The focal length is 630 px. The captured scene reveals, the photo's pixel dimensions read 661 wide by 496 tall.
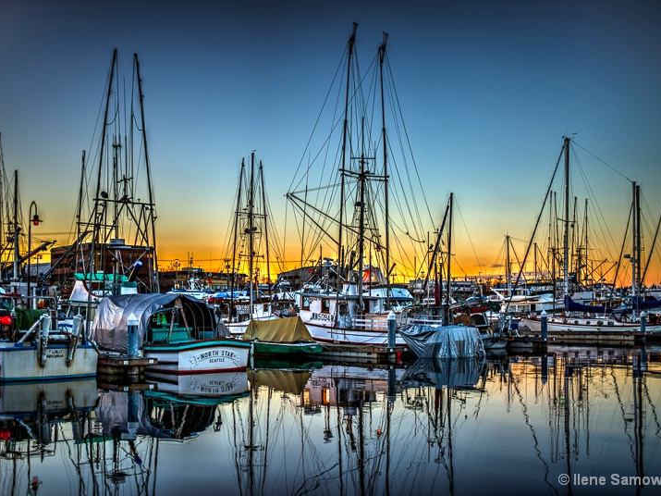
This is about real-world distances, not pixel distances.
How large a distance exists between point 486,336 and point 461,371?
11181 mm

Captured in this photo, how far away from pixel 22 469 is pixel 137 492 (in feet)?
9.28

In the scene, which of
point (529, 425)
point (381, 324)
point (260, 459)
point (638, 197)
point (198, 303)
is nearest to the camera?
point (260, 459)

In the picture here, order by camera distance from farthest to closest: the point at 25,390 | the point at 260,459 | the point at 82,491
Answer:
the point at 25,390, the point at 260,459, the point at 82,491

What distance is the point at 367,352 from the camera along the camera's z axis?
34.7 meters

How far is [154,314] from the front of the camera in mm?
28896

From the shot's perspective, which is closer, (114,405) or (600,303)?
(114,405)

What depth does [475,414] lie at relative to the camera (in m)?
18.3

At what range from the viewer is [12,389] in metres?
21.7

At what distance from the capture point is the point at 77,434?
15.0m

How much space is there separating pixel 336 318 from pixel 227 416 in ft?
67.6

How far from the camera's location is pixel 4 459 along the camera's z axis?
41.6ft

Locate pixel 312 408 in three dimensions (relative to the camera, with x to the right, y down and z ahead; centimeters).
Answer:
(-54, 494, 1935)

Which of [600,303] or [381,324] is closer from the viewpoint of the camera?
[381,324]

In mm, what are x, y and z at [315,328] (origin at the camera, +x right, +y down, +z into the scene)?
(-926, 4996, 39210)

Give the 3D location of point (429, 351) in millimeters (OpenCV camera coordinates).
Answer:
(5320, 5551, 33873)

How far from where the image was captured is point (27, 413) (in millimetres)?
17469

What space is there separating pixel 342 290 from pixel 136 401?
22724 mm

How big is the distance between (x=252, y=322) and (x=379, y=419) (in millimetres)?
20892

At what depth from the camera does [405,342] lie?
117 ft

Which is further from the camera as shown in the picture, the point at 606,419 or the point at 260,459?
the point at 606,419

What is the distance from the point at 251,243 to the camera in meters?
45.4

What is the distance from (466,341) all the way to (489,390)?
10759 millimetres
